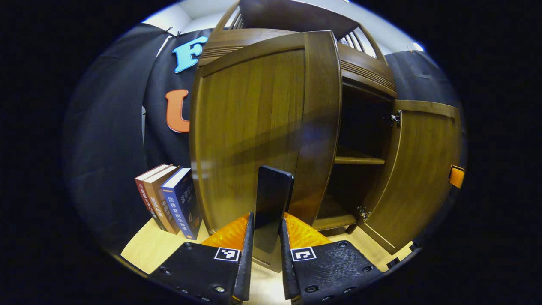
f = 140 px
<question>What is the depth value of point (341,222)? A rough figure will do.</question>
<answer>393 mm</answer>
<question>What depth would a depth sensor at the camera report for point (324,246)? A rough figure will do.</question>
<answer>61 mm</answer>
<question>From the camera, how far is point (196,97)? A rough figure will do.</question>
<answer>231 mm</answer>
<question>Checking: how far is point (209,78) from my camera right now? A rough figure will do.</question>
<answer>209 mm</answer>
<question>Estimate depth: point (381,114). A rough figure will do.</question>
<answer>307 mm</answer>
<question>How far is point (196,97) located from point (172,103)? A rough figure will do.</question>
<answer>587 mm</answer>
